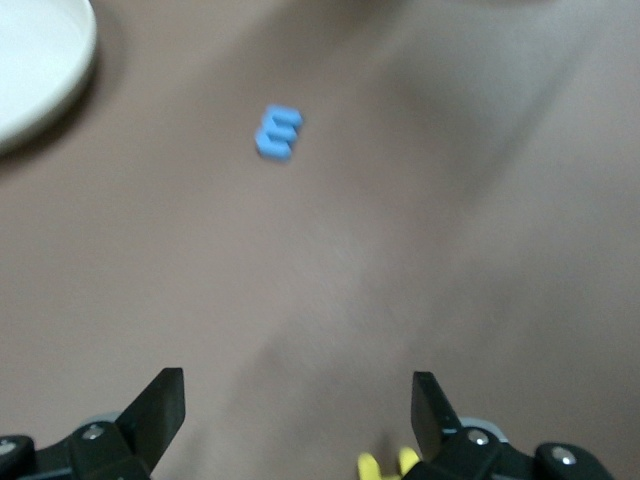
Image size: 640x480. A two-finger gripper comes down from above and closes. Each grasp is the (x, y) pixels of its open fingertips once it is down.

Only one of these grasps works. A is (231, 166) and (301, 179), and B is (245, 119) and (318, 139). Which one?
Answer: B

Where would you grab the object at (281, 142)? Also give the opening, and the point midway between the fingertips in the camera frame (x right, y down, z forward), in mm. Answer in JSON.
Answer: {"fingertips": [[246, 128], [310, 142]], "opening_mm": 46, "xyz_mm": [-31, -75, 267]}

